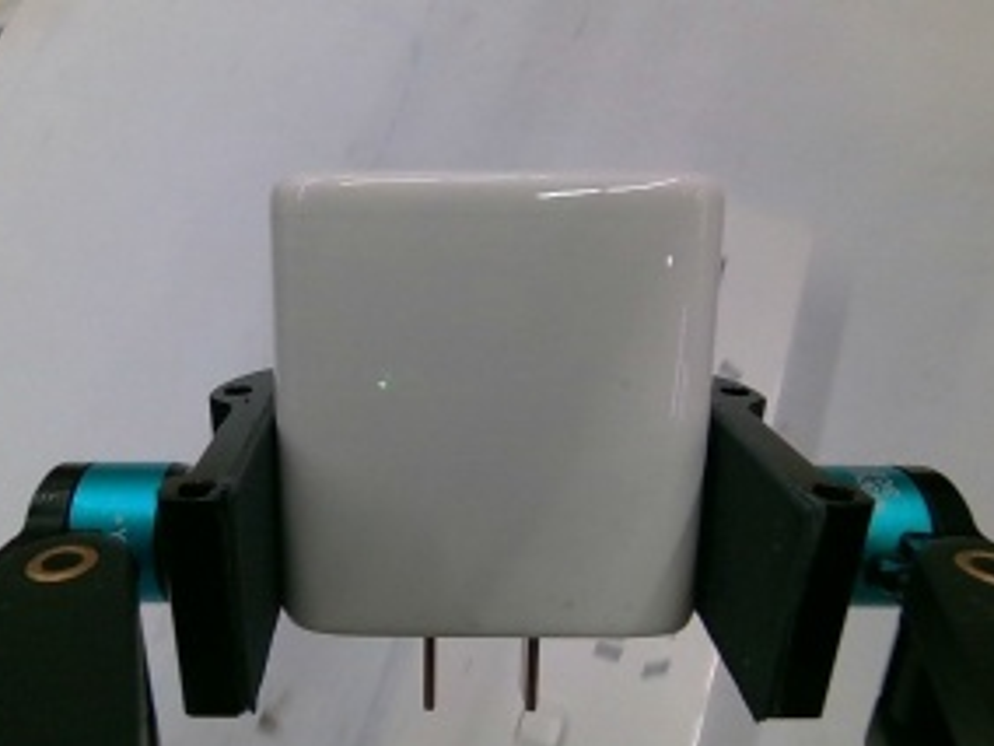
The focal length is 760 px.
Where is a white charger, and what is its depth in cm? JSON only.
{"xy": [495, 299], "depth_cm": 8.2}
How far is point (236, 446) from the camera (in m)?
0.082
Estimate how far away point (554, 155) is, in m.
0.322
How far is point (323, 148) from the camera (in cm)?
33.3
